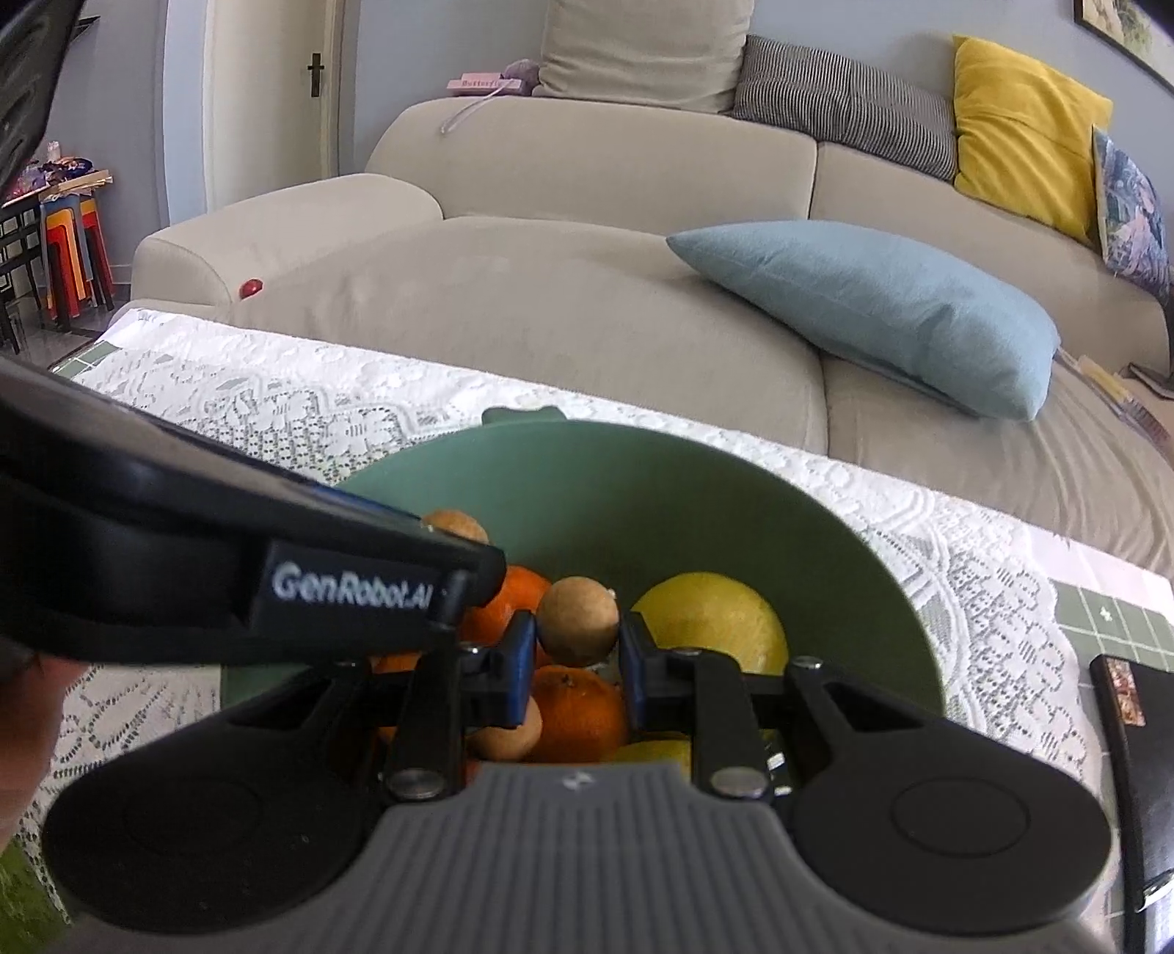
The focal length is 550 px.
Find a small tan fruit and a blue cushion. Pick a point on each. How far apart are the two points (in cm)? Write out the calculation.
Small tan fruit: at (577, 617), depth ≈ 13.4 cm
Blue cushion: at (886, 303), depth ≈ 45.4 cm
Difference across the image ≈ 37.1 cm
Depth difference = 45.4 - 13.4 = 32.0 cm
Straight-line distance = sqrt(difference across the image^2 + depth difference^2) = sqrt(37.1^2 + 32.0^2) = 49.0 cm
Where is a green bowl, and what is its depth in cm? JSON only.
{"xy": [629, 508], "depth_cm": 22.2}
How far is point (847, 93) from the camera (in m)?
0.786
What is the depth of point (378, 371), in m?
0.413
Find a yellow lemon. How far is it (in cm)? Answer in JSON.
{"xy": [706, 610], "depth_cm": 16.8}
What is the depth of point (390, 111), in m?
1.180
